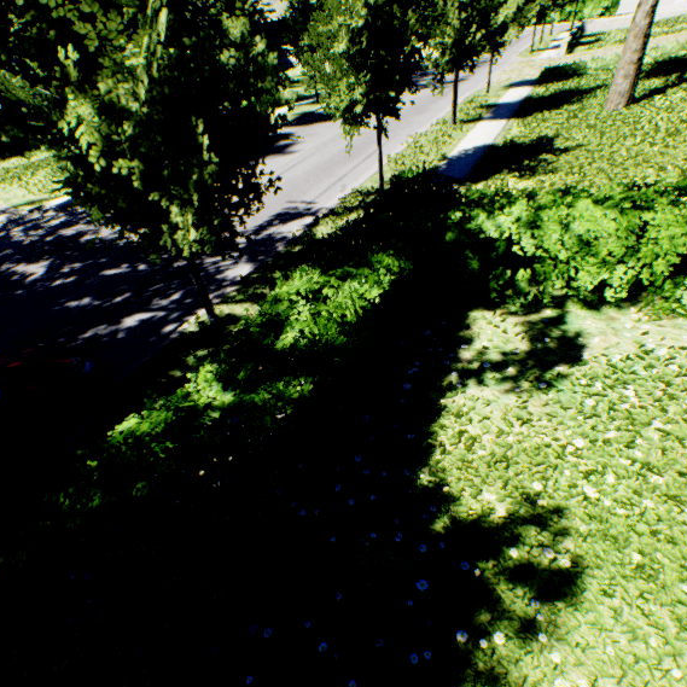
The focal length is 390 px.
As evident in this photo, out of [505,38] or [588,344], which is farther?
[505,38]

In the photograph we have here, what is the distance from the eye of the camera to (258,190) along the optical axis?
4777 millimetres

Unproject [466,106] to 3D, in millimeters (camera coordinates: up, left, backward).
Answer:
(11723, -6107, -19832)

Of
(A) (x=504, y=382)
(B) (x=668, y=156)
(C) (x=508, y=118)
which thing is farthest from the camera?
(C) (x=508, y=118)

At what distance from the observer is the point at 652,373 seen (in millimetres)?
4733

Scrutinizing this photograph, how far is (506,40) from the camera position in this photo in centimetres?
1956

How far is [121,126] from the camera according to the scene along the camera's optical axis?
188 inches

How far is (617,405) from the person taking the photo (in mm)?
4453

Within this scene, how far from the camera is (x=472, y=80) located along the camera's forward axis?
26.6 meters

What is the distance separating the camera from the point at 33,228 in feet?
43.7

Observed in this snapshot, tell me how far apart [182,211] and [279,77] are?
28434 millimetres

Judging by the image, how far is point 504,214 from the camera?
6.26 metres

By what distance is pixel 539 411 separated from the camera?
465cm

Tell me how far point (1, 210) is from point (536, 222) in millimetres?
19391

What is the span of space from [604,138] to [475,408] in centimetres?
1216

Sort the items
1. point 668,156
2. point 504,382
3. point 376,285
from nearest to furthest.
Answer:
point 376,285 → point 504,382 → point 668,156

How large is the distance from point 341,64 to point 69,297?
28.0ft

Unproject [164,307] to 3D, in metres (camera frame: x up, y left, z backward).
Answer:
(0.76, 3.86, -8.28)

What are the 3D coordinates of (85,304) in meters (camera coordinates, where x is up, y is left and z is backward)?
(0.86, 5.91, -8.74)

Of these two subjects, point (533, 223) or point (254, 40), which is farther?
point (254, 40)

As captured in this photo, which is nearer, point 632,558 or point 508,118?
point 632,558

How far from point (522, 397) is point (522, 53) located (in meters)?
40.3

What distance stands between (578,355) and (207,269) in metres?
7.96
